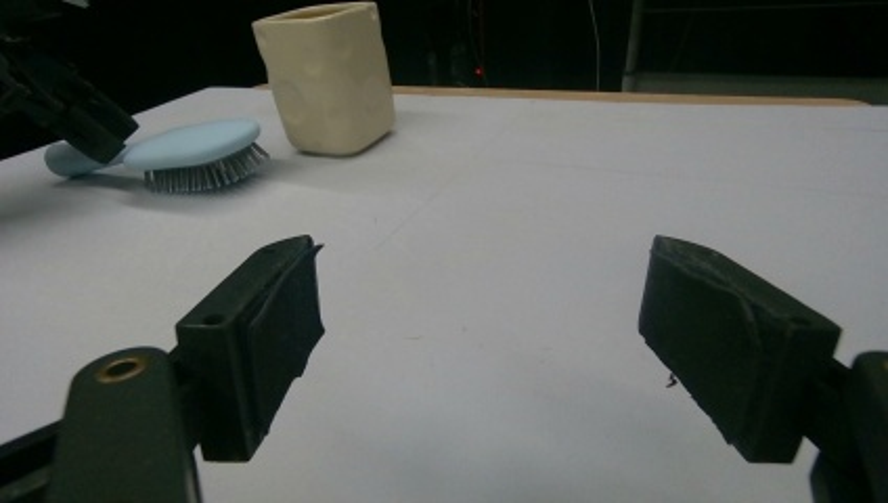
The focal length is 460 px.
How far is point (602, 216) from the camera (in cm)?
26.3
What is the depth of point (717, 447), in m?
0.14
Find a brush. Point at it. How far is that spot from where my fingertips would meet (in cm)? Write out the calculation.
Where the fingertips would meet: at (479, 278), depth ≈ 11.2 cm
Brush: at (197, 158), depth ≈ 32.4 cm
Ahead = object depth - fingertip depth = 32.4 - 11.2 = 21.2 cm
Right of the fingertips ≈ -18.4 cm
Down from the fingertips ≈ -7.3 cm
Distance = sqrt(ahead^2 + right^2 + down^2) = sqrt(21.2^2 + (-18.4)^2 + (-7.3)^2) = 29.0 cm
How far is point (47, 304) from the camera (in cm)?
25.2
